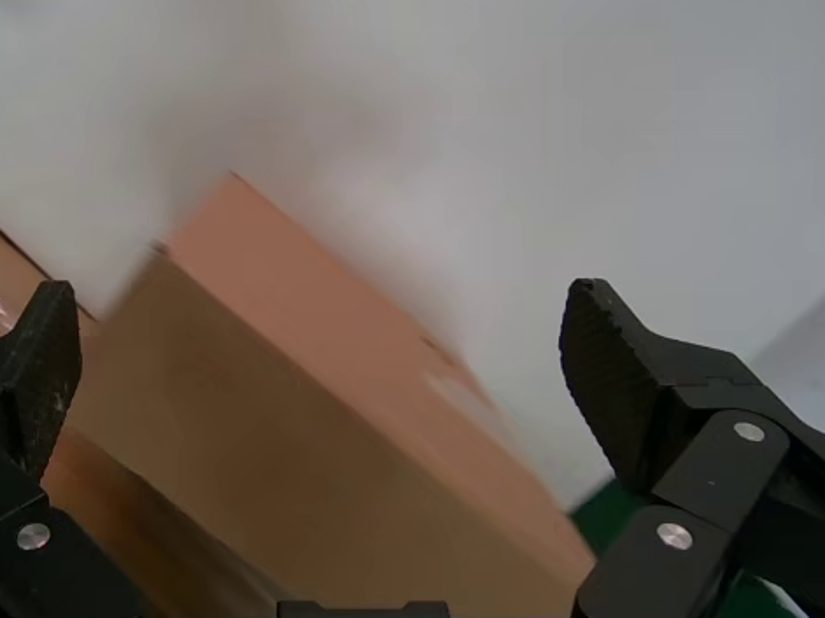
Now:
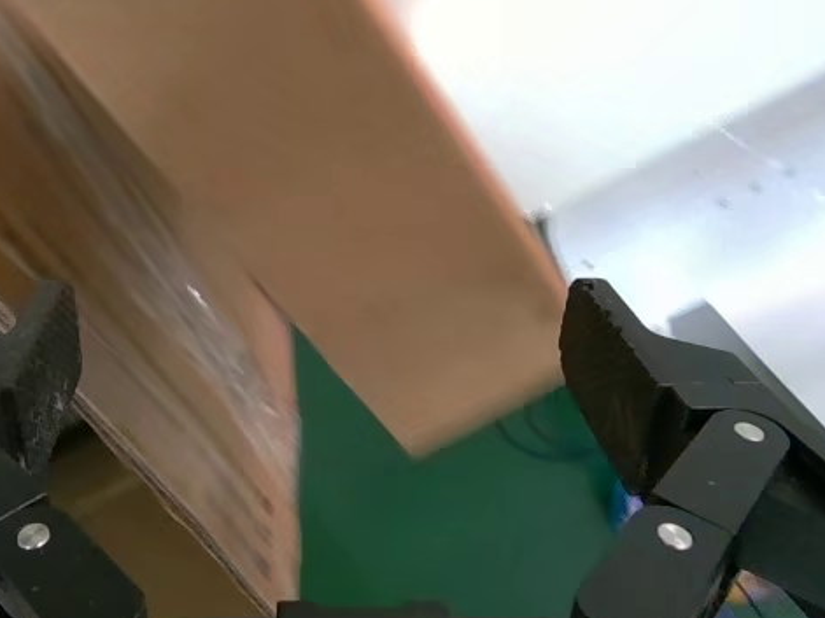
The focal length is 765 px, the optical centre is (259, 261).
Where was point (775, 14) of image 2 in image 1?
[760, 262]
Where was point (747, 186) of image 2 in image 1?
out of view
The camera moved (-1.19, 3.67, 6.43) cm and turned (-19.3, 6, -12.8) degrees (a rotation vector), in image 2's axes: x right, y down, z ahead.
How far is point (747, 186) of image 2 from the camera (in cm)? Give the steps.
Match in image 1: out of view, so can't triangulate
Depth ≈ 83.7 cm
